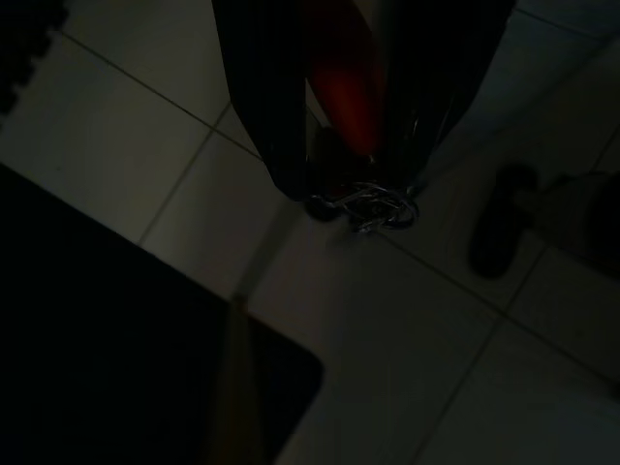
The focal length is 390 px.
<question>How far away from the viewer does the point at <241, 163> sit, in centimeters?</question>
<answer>65.9 cm</answer>
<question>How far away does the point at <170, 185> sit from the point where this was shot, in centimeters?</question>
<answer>67.5 cm</answer>
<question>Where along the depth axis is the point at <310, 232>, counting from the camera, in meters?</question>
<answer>0.646 m</answer>
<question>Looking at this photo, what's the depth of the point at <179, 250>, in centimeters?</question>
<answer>65.5 cm</answer>
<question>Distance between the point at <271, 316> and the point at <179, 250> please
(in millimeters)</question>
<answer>189 mm</answer>
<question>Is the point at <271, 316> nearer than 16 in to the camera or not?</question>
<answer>no</answer>
